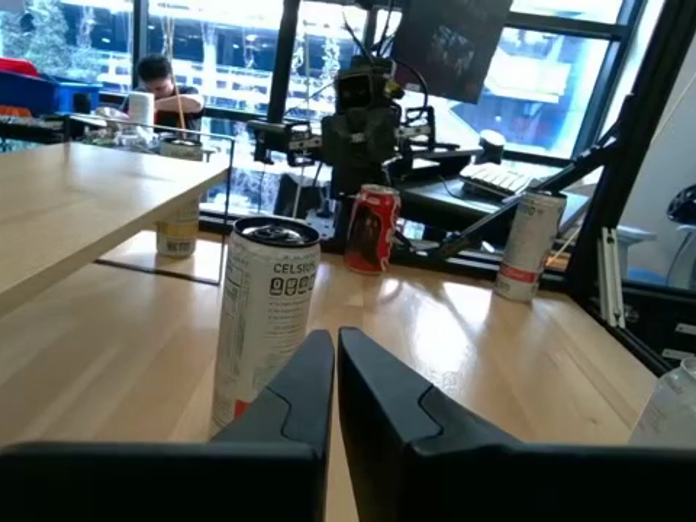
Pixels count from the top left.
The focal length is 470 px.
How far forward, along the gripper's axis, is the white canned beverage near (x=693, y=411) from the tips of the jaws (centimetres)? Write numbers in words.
eleven centimetres

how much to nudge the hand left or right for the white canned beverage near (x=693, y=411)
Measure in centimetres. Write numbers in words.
right twenty-one centimetres

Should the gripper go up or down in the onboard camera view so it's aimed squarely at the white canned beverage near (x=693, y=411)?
down

